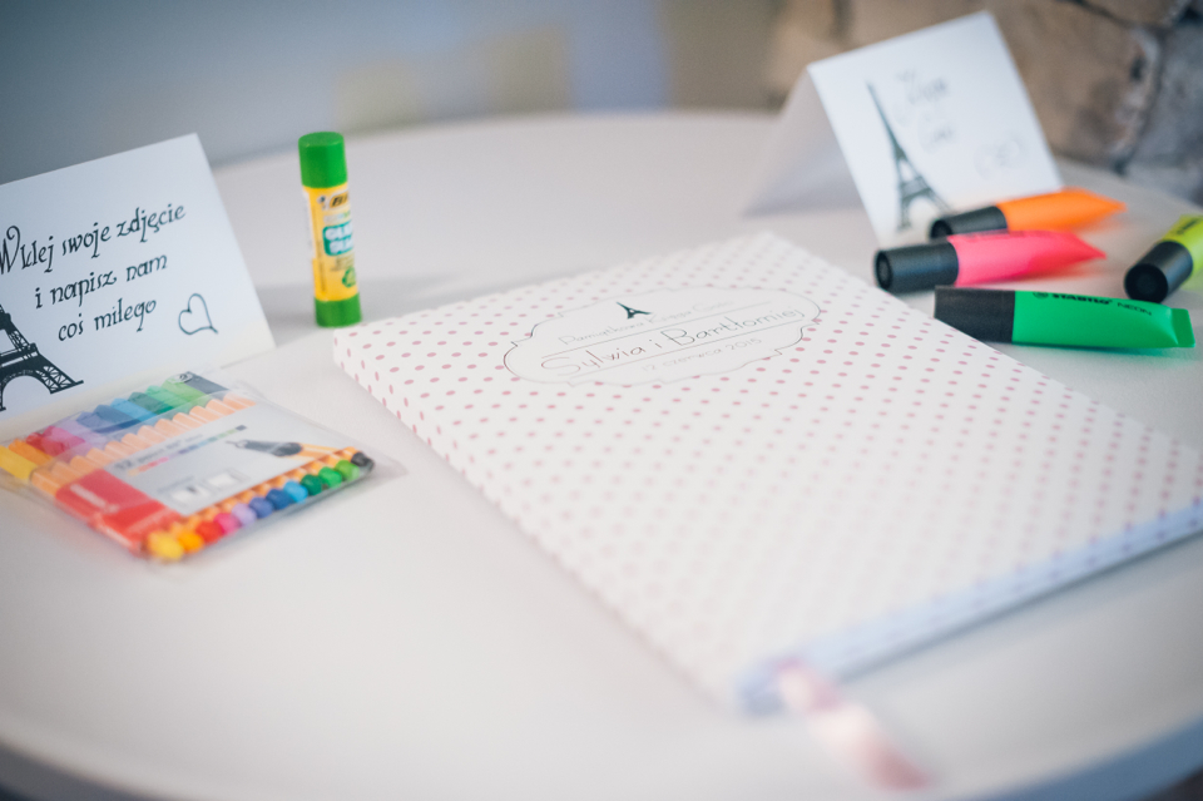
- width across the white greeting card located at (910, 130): 5.2 in
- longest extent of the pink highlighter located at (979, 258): 4.0 in
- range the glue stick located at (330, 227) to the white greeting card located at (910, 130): 11.1 in
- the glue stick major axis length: 3.2 in
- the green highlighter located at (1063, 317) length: 4.2 in
